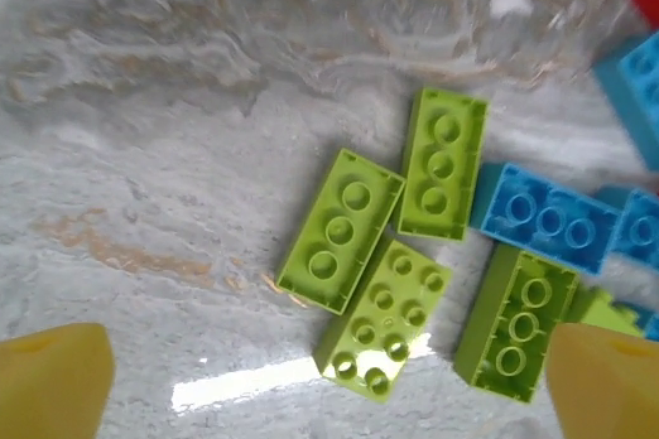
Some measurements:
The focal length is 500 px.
**Question:** After a 200 mm push forward along its pointing axis, is the end effector still shy of the lime bricks near column 340, row 231?
a: No
b: Yes
**Answer:** a: No

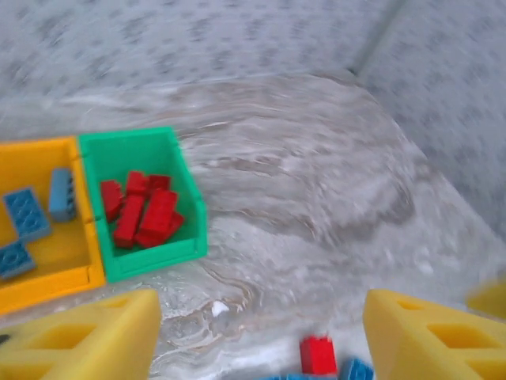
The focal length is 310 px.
**Question:** After a 70 mm push forward along its pointing axis, is the end effector still shy of the orange bin near column 47, row 279?
a: No
b: Yes
**Answer:** b: Yes

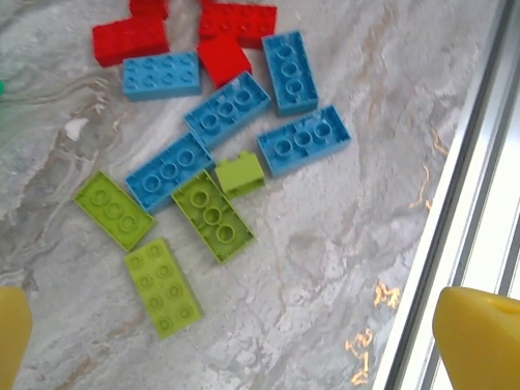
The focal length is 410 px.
**Question:** After a 90 mm push forward along its pointing axis, is the end effector still shy of the aluminium rail?
a: No
b: Yes
**Answer:** b: Yes

